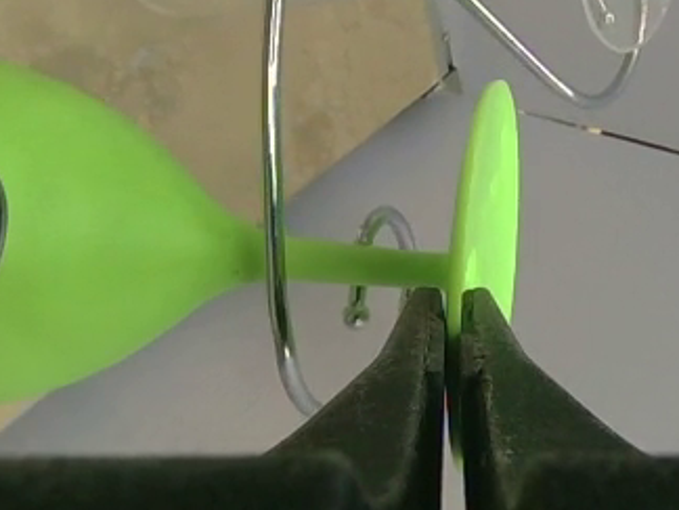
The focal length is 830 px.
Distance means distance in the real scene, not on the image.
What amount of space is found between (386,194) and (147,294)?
1.663 ft

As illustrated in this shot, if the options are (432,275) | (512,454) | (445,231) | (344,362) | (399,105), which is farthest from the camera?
(399,105)

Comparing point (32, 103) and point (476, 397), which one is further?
point (32, 103)

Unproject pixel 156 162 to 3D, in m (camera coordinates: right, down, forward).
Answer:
(-0.037, -0.019, 0.173)

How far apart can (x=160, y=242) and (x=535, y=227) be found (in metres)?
0.481

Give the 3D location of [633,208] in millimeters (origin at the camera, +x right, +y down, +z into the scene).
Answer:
(223, -35, 600)

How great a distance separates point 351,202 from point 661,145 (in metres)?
0.256

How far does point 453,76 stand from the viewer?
75.0 cm

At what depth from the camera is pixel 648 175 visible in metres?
0.625

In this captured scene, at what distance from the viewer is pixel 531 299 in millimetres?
557

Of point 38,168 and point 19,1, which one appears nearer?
point 38,168

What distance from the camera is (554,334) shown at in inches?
20.81

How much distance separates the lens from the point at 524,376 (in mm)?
99

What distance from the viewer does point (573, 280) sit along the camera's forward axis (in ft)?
1.838

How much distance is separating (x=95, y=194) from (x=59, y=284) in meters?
0.018

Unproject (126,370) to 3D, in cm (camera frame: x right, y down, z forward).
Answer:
(-14.1, 7.7, 58.1)

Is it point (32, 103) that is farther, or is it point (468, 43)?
point (468, 43)

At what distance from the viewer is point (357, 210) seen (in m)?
0.656

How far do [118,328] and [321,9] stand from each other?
46.4 cm

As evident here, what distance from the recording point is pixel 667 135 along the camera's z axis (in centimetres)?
62.8

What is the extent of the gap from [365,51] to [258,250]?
498mm

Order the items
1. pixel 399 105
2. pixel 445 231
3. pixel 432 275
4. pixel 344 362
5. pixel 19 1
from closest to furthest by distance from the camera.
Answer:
pixel 432 275, pixel 19 1, pixel 344 362, pixel 445 231, pixel 399 105

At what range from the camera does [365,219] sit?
638mm
